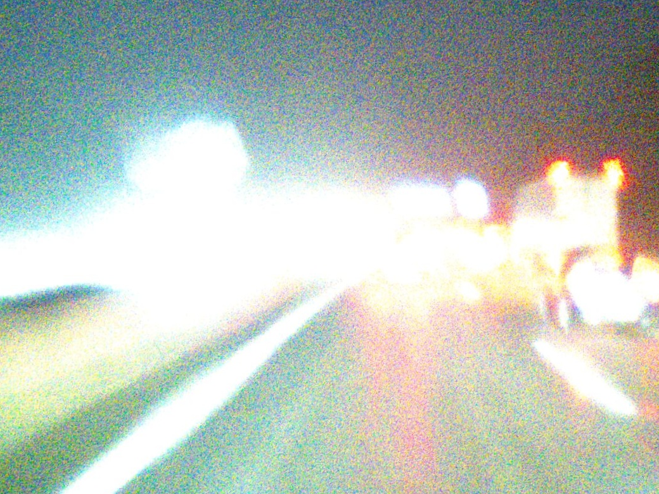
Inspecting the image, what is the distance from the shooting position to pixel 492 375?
37.9ft

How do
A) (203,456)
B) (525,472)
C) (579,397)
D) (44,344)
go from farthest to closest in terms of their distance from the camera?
(579,397) > (44,344) > (203,456) > (525,472)

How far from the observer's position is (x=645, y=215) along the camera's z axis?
39916 millimetres

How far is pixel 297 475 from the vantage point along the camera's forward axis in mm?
6682

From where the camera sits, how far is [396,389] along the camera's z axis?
34.0 feet

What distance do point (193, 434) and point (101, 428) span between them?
2.39 ft

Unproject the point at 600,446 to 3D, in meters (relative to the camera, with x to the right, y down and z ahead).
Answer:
(2.00, 1.41, 7.43)

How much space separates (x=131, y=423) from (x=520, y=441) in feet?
10.5

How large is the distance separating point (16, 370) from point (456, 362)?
5.99 meters

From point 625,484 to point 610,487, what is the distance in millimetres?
95

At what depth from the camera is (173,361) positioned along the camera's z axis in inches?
494

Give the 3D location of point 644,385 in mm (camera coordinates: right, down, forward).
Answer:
(3310, 1393, 10552)

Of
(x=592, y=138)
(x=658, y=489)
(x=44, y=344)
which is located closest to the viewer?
(x=658, y=489)

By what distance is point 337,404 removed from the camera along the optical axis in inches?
374

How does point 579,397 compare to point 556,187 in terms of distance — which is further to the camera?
point 556,187

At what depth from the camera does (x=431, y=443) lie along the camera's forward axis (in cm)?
773

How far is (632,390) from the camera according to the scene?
10.0 meters

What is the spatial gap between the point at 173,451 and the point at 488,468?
2.35 m

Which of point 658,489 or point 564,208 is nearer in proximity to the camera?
point 658,489

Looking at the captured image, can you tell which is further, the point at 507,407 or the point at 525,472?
the point at 507,407

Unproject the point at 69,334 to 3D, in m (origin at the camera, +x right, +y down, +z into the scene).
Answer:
(-2.32, 0.75, 9.47)

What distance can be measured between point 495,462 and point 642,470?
101 cm

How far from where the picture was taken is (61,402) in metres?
8.81
